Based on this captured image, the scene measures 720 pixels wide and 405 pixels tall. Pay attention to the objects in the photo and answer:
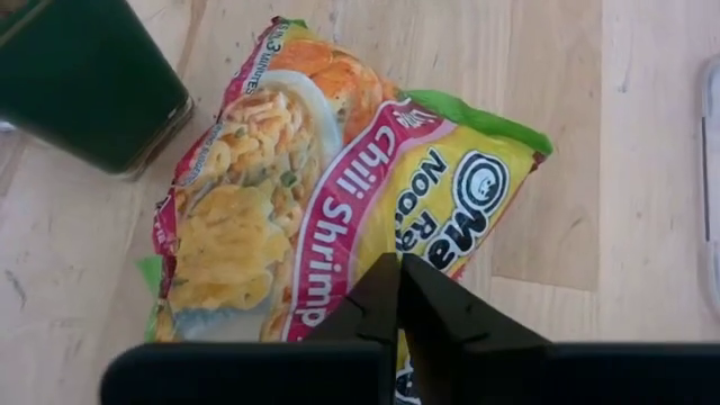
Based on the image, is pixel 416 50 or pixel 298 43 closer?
pixel 298 43

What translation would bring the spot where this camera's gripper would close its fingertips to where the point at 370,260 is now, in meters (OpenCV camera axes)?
(-0.008, 0.000, 0.008)

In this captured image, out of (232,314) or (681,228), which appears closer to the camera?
(232,314)

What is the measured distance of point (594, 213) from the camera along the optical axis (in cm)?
16.8

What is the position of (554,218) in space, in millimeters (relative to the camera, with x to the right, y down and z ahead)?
(88, 7, 165)

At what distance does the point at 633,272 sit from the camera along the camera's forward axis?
0.163 metres

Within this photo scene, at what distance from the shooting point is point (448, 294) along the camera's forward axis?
76 millimetres

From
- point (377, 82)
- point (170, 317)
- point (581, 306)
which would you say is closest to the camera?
point (170, 317)

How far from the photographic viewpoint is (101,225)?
0.468 feet

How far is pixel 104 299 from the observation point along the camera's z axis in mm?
137

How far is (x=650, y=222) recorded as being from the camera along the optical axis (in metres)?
0.170

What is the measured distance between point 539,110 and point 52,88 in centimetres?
18.5

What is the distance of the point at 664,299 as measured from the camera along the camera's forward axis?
0.162 meters

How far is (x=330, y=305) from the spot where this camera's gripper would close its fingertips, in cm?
2.4

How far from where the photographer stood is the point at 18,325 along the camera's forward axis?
5.19 inches

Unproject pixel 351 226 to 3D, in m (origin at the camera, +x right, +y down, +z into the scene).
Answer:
(-0.003, 0.007, 0.117)

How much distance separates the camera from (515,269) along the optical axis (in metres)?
0.158

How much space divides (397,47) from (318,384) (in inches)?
6.67

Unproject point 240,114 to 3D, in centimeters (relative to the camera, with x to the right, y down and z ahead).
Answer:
(-4.1, -3.0, 12.2)

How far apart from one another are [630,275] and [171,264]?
189 mm

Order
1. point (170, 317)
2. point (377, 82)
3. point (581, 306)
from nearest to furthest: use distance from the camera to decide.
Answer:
point (170, 317), point (377, 82), point (581, 306)

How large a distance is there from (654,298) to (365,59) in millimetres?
171

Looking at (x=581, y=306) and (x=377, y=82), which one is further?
(x=581, y=306)

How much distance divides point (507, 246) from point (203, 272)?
0.123m

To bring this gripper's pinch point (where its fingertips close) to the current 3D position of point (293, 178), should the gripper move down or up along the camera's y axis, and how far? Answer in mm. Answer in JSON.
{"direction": "up", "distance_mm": 27}

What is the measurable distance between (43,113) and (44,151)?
79 mm

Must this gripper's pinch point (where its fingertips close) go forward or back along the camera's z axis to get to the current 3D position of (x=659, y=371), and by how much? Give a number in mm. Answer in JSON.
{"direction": "back", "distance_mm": 74}
